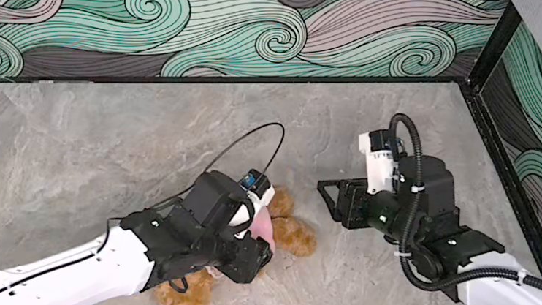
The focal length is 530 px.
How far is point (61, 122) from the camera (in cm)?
115.6
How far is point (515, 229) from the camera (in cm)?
99.1
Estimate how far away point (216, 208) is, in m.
0.643
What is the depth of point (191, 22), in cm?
115.6
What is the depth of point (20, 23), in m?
1.157
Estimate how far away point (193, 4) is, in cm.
112.4
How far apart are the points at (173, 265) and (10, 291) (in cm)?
18.7
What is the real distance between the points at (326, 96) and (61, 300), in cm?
85.6
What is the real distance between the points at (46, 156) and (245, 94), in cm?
45.2
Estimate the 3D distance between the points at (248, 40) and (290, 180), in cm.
33.9
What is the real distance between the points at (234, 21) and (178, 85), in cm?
19.6
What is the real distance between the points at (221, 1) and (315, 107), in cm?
31.6
